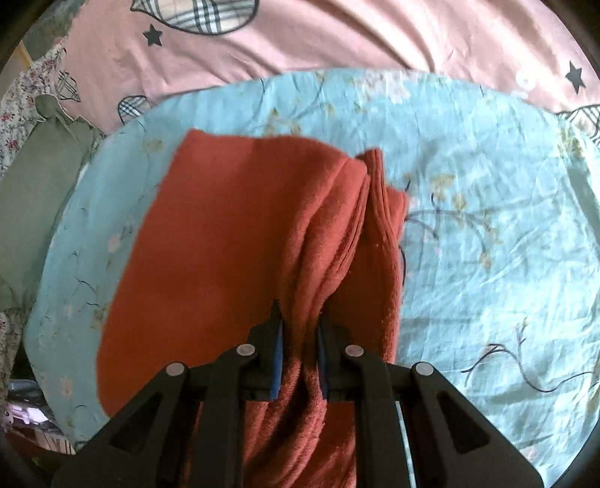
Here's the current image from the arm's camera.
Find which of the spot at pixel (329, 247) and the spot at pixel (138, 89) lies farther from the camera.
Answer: the spot at pixel (138, 89)
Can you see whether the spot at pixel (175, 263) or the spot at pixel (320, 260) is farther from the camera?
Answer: the spot at pixel (175, 263)
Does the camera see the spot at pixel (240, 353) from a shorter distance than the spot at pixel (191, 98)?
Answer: yes
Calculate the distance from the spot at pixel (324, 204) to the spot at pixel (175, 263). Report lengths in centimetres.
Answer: about 11.6 cm
